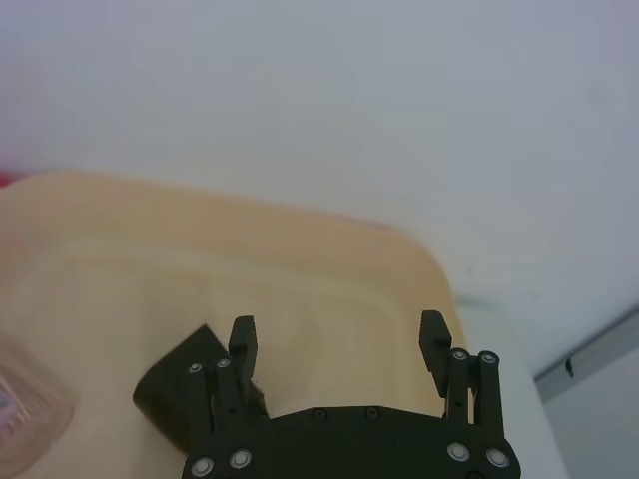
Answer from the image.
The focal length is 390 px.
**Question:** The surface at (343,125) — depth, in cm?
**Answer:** 26.7 centimeters

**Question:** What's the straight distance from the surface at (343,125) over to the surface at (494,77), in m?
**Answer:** 0.096 meters

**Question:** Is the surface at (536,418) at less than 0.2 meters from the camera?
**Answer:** no

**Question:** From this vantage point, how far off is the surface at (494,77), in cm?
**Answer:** 22.6 centimeters

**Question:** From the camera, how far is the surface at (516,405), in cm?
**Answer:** 34.3 centimeters

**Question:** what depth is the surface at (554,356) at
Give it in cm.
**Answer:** 45.2 centimeters

